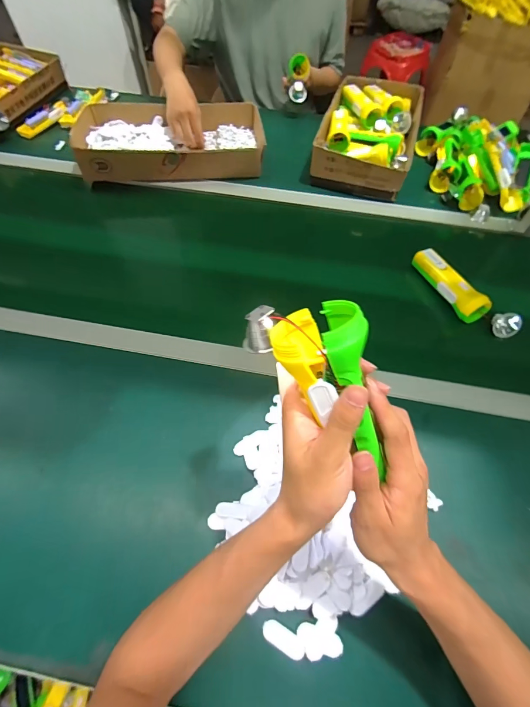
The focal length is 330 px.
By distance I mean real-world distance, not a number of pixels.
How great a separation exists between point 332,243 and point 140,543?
0.913 metres

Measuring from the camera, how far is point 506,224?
0.714 metres

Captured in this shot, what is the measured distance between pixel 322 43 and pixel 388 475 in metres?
1.339

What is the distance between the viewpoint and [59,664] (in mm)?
359

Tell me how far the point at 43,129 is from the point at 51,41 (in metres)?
1.784

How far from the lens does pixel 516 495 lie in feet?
1.509

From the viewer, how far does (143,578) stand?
0.406m

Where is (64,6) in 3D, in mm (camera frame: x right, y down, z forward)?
(-1109, -1919, 1845)

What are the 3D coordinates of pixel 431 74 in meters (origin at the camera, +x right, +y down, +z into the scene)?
(0.966, -1.615, 1.934)

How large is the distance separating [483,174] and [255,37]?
31.16 inches

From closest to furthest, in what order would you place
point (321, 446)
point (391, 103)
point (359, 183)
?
point (321, 446)
point (359, 183)
point (391, 103)

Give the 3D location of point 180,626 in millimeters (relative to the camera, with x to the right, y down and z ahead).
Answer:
(-72, 232, 284)

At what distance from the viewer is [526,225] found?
71.5 cm

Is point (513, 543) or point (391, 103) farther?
point (391, 103)

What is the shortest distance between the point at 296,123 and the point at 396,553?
1154 millimetres

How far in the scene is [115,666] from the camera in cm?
29.1

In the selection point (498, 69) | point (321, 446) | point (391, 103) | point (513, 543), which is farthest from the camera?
point (498, 69)

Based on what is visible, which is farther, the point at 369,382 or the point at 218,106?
the point at 218,106

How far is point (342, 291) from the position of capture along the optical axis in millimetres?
1108

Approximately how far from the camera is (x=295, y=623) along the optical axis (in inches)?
15.04

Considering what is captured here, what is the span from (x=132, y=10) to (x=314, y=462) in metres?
2.470

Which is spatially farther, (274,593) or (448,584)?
(274,593)

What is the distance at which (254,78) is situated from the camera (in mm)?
1072
